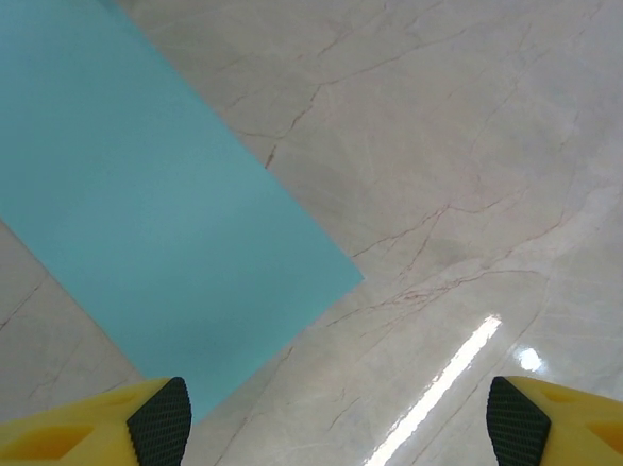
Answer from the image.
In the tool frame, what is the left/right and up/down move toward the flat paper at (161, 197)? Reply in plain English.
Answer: Roughly 7.6 cm left and 1.0 cm up.
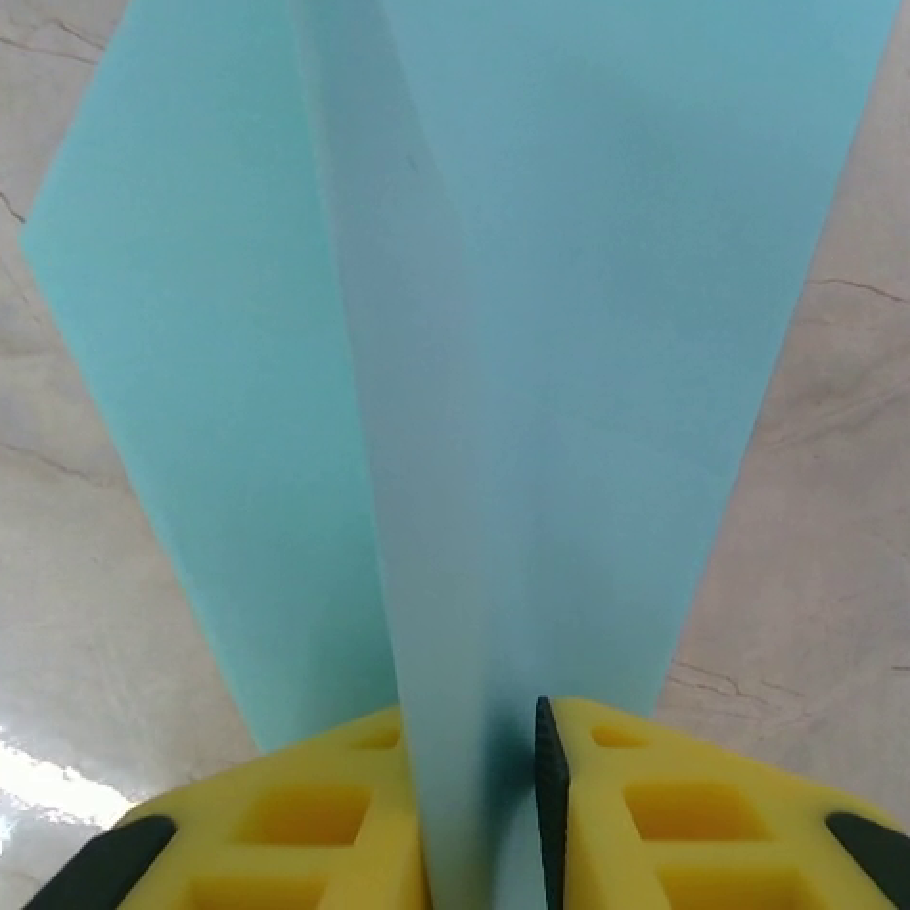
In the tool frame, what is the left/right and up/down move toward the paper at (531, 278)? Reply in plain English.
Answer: Roughly 0.5 cm right and 5.0 cm up.
